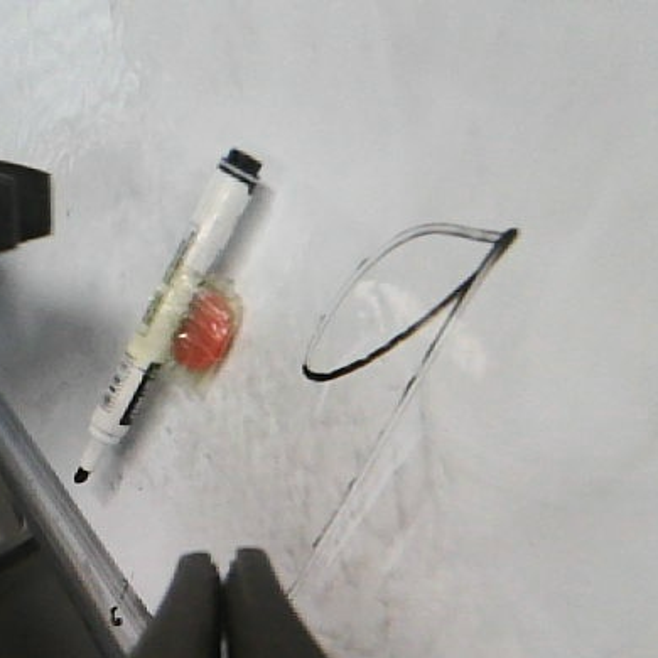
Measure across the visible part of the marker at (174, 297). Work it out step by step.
Actual size ~ 14.0 cm
Endpoints: (83, 481), (247, 154)
Apparent size = sqrt((247 - 83)**2 + (481 - 154)**2) = 366 px
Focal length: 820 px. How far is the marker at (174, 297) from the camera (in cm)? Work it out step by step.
Depth = focal length * actual size / apparent size = 820 * 14.0 / 366 = 31.4 cm
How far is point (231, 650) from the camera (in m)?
0.087
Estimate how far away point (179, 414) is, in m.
0.320
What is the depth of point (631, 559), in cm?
20.2
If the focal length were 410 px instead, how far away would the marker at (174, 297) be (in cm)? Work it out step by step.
Depth = focal length * actual size / apparent size = 410 * 14.0 / 366 = 15.7 cm
